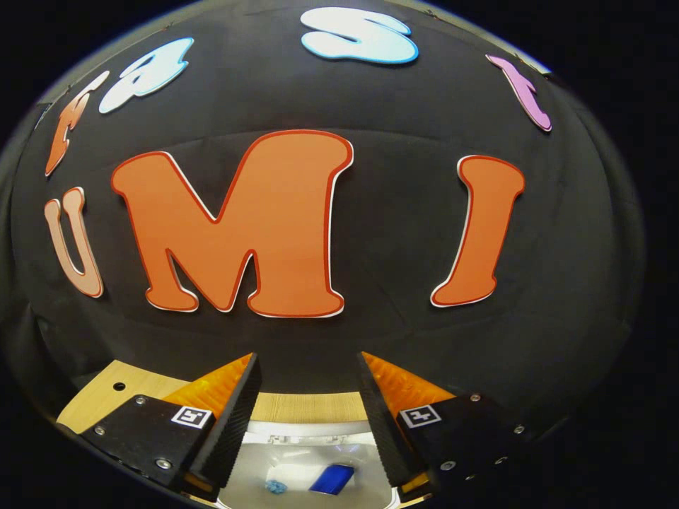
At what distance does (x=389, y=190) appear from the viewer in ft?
0.86

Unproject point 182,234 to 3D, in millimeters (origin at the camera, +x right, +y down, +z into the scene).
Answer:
(-202, -32, 243)

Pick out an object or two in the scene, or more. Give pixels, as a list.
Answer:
- open bin [305,431]

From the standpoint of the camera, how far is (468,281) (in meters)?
0.34

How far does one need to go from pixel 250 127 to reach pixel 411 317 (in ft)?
1.28

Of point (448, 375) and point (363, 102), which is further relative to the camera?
point (448, 375)

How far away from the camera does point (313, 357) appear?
1.236 ft

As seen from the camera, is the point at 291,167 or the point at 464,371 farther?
the point at 464,371

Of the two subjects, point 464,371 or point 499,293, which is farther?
point 464,371

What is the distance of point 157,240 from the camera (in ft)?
0.79

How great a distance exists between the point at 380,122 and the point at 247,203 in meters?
0.20

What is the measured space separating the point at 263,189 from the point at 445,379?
25.87 inches

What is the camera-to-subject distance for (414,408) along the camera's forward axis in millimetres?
68

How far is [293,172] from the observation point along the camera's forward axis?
235 mm

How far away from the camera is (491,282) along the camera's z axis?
1.134 ft

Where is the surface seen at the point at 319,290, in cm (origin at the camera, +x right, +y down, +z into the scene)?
(-2.7, 5.6, 30.5)

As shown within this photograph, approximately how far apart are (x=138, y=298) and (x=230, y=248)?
246mm

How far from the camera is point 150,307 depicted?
294mm
